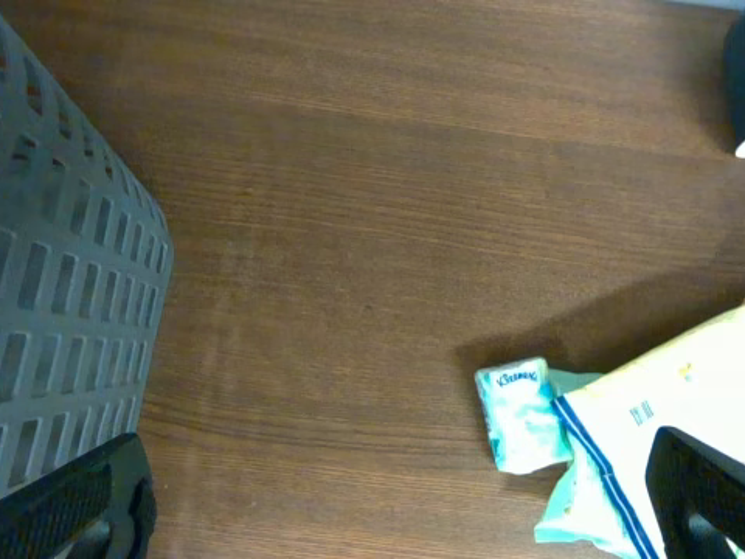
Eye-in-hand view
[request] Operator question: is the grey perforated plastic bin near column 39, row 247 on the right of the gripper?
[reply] Nope
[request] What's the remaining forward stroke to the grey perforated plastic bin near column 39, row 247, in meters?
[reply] 0.121 meters
